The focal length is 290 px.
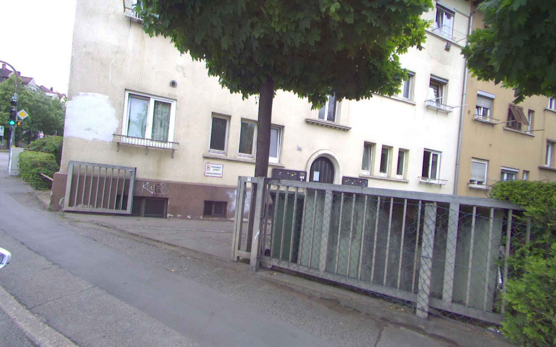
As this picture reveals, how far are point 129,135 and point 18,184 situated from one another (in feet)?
16.3

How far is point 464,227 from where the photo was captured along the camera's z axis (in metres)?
2.88

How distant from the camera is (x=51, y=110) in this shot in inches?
2312

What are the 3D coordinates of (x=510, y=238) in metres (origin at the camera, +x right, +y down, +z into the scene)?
(2.13, 0.51, 2.64)

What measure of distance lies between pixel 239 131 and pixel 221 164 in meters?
1.10

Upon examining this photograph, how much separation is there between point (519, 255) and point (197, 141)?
7032mm

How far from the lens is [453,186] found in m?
12.4

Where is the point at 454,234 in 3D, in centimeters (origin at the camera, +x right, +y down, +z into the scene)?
(172, 50, 281)

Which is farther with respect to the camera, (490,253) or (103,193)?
(103,193)

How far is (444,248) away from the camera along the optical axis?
297cm

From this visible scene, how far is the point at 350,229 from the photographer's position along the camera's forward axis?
3.45 m

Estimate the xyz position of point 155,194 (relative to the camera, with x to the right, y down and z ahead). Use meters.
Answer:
(-3.16, 0.33, 7.29)

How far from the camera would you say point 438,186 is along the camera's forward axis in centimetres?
1196

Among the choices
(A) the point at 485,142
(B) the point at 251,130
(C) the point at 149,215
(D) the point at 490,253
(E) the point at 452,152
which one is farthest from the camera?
(A) the point at 485,142

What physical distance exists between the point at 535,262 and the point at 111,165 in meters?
7.61

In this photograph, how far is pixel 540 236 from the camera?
252 centimetres

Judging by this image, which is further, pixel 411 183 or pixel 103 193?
pixel 411 183

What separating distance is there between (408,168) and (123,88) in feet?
32.8

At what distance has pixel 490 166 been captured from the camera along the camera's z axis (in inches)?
522

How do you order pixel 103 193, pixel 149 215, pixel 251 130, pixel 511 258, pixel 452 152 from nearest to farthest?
1. pixel 511 258
2. pixel 103 193
3. pixel 149 215
4. pixel 251 130
5. pixel 452 152

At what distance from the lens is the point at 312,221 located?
363 centimetres

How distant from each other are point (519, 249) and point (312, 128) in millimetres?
7121

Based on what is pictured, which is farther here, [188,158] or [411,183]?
[411,183]
